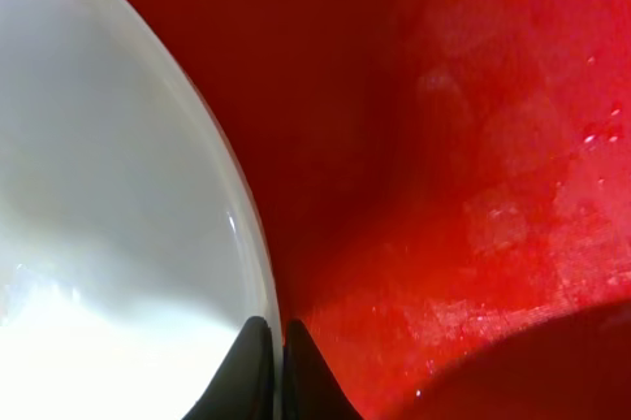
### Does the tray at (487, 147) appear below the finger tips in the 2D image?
No.

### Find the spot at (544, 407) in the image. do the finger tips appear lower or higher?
The finger tips are higher in the image.

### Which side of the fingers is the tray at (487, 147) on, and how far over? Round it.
Estimate: 4 cm right.

